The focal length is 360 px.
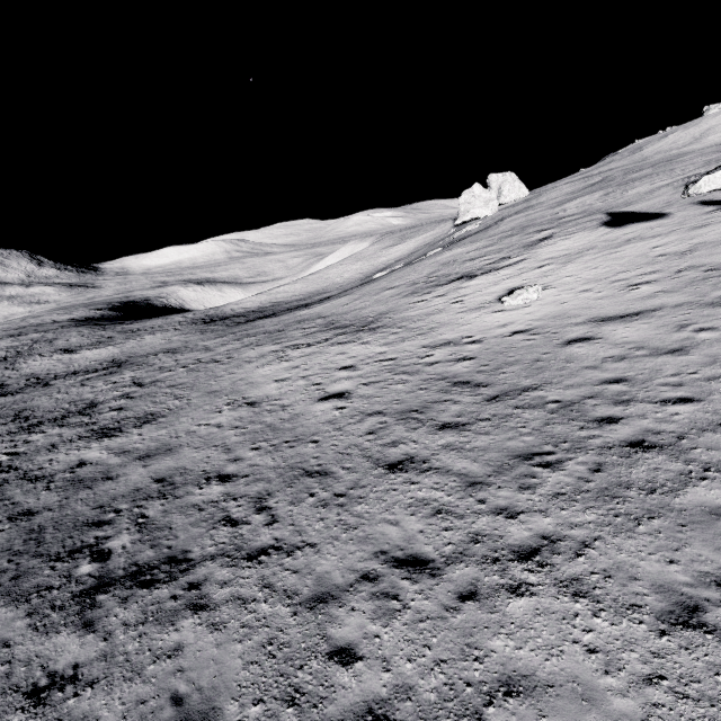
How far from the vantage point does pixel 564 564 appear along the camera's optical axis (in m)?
6.34

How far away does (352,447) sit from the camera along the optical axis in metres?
11.6

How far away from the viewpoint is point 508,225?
38531mm

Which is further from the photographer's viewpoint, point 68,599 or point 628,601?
point 68,599

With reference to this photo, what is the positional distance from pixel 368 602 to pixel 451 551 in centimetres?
186

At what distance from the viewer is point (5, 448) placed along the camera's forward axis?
63.2 feet

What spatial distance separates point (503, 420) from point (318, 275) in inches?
2892

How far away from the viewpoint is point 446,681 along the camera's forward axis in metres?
5.25

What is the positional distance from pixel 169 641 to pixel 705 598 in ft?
29.8

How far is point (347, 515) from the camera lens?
8.85 m

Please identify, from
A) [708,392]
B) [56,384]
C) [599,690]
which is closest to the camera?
[599,690]

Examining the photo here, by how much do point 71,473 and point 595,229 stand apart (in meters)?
33.5

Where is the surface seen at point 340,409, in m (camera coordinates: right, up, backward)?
(-0.78, -1.94, -14.28)

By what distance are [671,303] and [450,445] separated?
10.8m

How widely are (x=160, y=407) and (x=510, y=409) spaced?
18.4 meters

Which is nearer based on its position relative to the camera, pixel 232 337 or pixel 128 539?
pixel 128 539

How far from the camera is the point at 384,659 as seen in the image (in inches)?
225

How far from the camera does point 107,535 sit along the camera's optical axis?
410 inches

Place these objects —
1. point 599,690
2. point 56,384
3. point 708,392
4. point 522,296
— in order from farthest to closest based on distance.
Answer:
point 56,384, point 522,296, point 708,392, point 599,690

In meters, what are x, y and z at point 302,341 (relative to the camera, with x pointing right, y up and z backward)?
(-4.17, 1.34, -25.91)

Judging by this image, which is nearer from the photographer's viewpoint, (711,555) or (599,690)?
(599,690)

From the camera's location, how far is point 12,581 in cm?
948

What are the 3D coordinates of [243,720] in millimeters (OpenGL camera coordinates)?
(-1754, -5413, -5422)
